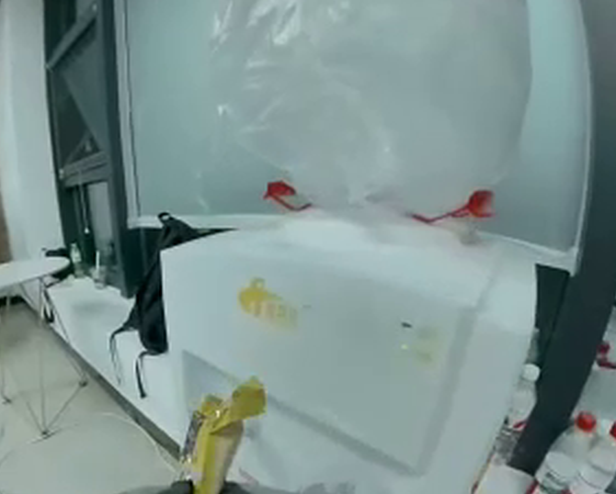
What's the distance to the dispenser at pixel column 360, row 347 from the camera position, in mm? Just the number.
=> 211
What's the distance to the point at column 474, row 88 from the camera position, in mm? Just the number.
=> 209
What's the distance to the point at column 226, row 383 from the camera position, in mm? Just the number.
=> 289
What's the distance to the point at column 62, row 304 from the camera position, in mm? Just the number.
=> 1518
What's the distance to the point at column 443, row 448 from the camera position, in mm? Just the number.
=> 187
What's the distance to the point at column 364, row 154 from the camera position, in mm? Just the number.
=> 234
